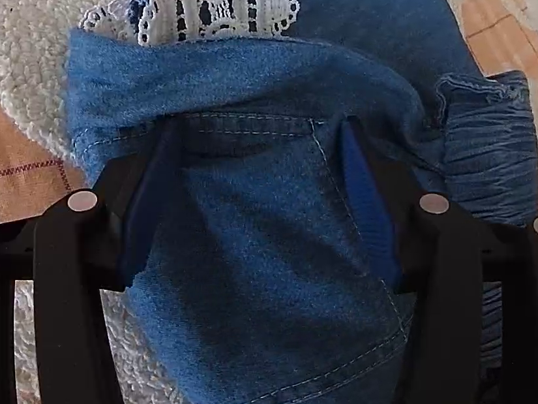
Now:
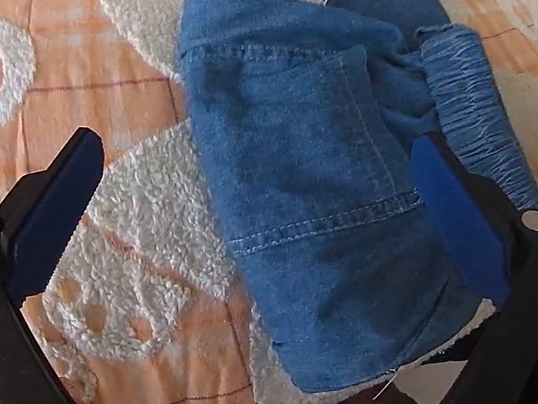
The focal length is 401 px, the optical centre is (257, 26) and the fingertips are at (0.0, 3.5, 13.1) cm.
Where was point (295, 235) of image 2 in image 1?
[294, 399]
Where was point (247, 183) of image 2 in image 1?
[214, 344]
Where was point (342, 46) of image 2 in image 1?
[326, 114]
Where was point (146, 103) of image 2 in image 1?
[30, 207]
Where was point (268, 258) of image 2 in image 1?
out of view
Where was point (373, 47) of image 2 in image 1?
[374, 113]
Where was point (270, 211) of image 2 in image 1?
[253, 375]
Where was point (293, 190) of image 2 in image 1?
[280, 345]
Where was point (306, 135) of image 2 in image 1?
[285, 273]
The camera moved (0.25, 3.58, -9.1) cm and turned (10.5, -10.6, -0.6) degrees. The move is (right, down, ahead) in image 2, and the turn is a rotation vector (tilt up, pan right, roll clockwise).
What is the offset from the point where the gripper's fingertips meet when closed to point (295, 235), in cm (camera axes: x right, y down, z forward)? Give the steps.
Match in image 1: (294, 399)
Lens distortion: too large to triangulate
Depth ≈ 13.4 cm
Right of the camera ≈ 1.4 cm
Down from the camera ≈ 7.8 cm
Offset = (right, down, depth) - fingertips = (1.4, 7.8, 13.4) - (0.0, 3.5, 13.1) = (1.4, 4.3, 0.3) cm
Between the fingers? no
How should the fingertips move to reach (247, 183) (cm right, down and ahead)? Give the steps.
Match in image 1: (214, 344)
Lens distortion: too large to triangulate
Depth ≈ 14.9 cm
Right of the camera ≈ -0.4 cm
Down from the camera ≈ 6.2 cm
Offset = (right, down, depth) - fingertips = (-0.4, 6.2, 14.9) - (0.0, 3.5, 13.1) = (-0.4, 2.7, 1.8) cm
Between the fingers? no
